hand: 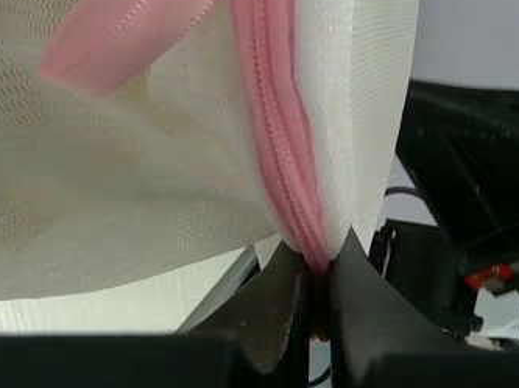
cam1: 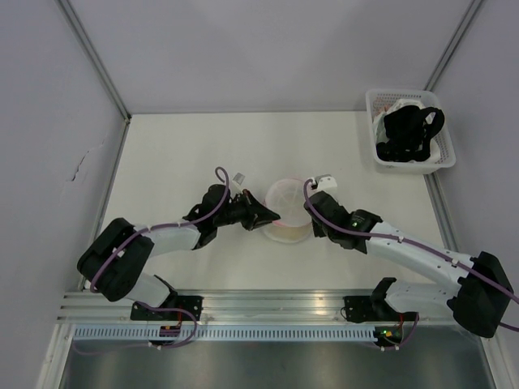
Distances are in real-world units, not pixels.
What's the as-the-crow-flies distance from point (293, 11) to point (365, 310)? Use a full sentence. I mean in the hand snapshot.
A straight line from point (293, 11) to point (365, 310) would be 5.0 centimeters long.
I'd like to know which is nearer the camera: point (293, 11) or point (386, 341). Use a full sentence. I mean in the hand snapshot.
Checking point (293, 11) against point (386, 341), the one with less depth is point (386, 341).
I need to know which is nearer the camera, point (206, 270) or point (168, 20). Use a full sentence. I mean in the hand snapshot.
Of point (168, 20) and point (206, 270), the one nearer the lens is point (168, 20).
